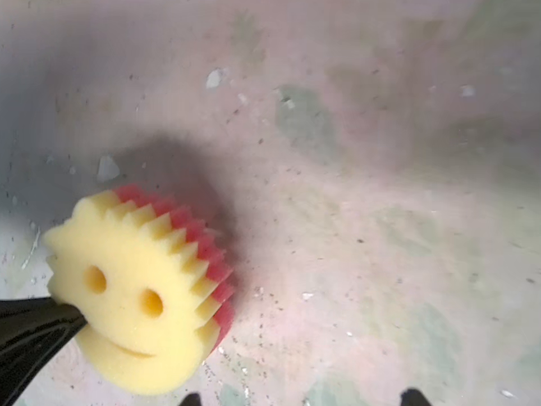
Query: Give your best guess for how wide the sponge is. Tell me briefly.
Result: 8.0 cm wide.
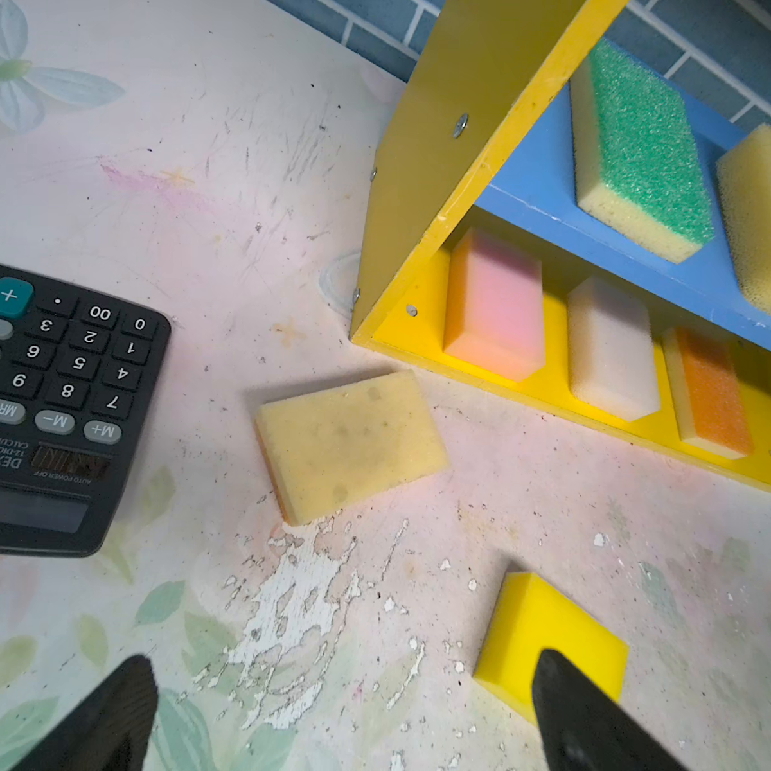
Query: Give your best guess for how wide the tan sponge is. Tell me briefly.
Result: 6.9 cm wide.
